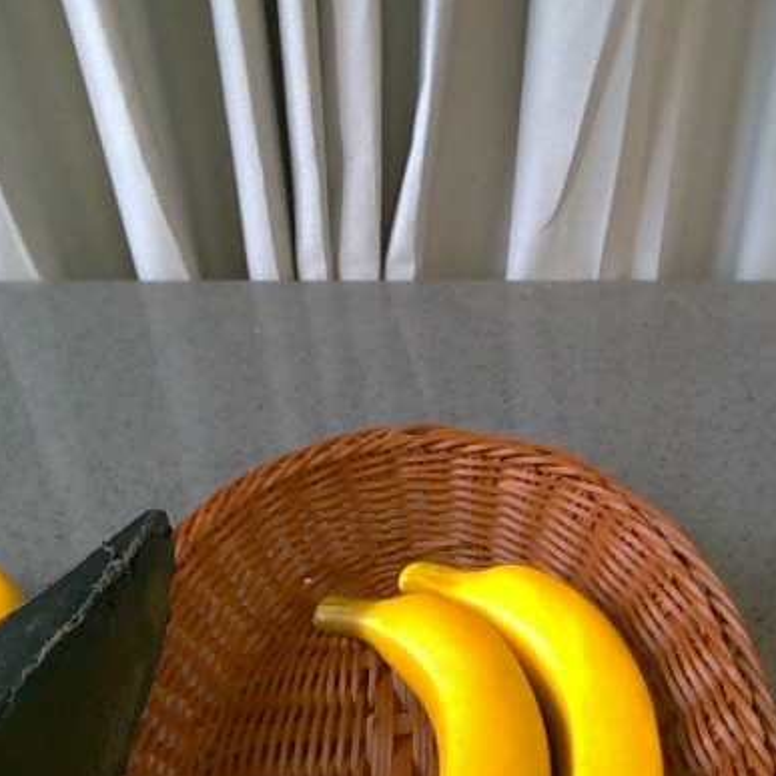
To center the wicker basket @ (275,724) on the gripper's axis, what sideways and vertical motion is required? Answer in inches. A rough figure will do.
3in left / 9in down
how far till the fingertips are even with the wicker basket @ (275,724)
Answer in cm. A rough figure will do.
About 13cm
